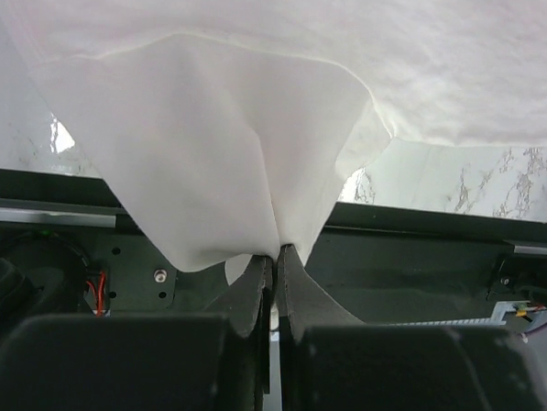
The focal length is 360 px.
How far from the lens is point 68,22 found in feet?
0.762

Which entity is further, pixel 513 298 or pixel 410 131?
pixel 513 298

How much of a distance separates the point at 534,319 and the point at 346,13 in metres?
0.555

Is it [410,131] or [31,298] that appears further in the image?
[410,131]

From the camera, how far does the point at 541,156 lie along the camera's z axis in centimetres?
43.0

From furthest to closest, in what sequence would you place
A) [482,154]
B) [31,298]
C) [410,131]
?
[482,154], [410,131], [31,298]

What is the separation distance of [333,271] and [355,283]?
3.4cm

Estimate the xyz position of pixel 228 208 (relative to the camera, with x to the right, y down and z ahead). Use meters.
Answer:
(-0.021, 0.001, 0.169)

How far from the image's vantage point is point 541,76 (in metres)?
0.384

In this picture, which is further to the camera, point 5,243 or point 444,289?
point 444,289

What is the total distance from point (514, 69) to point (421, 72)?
0.122 metres

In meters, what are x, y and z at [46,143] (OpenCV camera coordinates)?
(-0.160, -0.043, 0.253)

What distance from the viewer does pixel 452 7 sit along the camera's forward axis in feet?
1.055

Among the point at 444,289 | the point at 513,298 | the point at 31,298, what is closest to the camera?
the point at 31,298

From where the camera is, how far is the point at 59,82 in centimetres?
23.5

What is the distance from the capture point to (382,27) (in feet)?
1.004

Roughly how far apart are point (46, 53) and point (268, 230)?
0.199m

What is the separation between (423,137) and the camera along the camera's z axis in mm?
355

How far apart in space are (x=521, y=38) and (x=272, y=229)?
0.375 m

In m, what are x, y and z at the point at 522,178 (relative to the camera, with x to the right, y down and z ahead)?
(0.306, -0.033, 0.432)

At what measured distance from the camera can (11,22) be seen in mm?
224

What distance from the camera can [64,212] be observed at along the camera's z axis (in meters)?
0.270

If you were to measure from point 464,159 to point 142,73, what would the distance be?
0.334 metres
